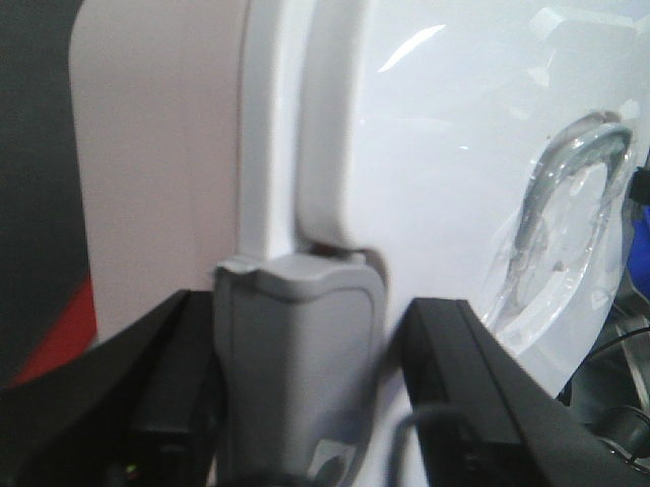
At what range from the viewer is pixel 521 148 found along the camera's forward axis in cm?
14.2

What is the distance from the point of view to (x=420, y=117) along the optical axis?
9.9 centimetres

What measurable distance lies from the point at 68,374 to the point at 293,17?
0.065 meters

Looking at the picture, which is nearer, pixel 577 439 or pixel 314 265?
pixel 577 439

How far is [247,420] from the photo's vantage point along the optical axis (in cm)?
9.5

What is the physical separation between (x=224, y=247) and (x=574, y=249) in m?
0.169

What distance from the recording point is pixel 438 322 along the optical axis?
10.0 centimetres

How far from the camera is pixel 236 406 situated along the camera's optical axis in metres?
0.095

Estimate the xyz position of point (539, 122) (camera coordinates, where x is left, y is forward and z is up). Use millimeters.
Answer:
(-65, 145, 29)

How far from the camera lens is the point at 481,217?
14.0 centimetres

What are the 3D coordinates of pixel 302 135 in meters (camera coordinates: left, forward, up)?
(0.002, 0.086, 0.015)

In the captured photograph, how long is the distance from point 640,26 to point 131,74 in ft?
0.568

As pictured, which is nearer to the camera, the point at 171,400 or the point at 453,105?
the point at 171,400

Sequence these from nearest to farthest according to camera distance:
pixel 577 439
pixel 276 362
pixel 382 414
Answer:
1. pixel 577 439
2. pixel 276 362
3. pixel 382 414

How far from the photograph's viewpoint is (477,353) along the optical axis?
90mm

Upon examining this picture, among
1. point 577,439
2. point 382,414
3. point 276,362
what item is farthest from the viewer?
point 382,414

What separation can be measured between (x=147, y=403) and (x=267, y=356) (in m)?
0.020

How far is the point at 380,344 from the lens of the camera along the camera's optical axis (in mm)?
105

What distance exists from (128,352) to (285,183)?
39mm

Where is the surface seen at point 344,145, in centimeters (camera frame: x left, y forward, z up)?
(-0.5, 8.4, 1.3)

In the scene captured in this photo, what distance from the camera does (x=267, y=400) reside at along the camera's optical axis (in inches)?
3.60

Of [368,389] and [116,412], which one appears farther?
[368,389]
